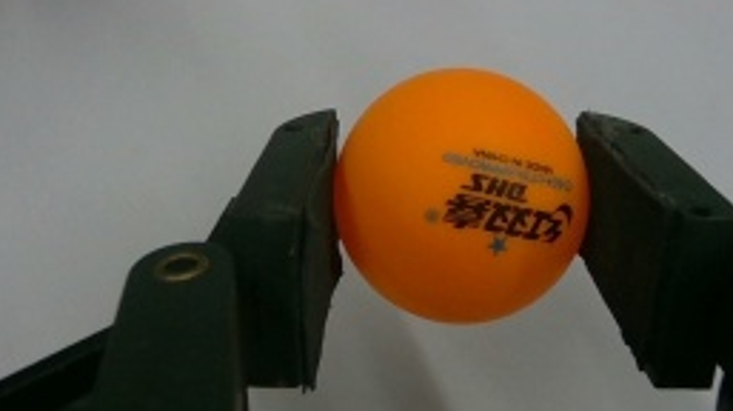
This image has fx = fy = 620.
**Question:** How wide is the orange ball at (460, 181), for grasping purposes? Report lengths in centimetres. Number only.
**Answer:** 3.1

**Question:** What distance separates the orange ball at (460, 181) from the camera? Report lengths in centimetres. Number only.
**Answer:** 6.7

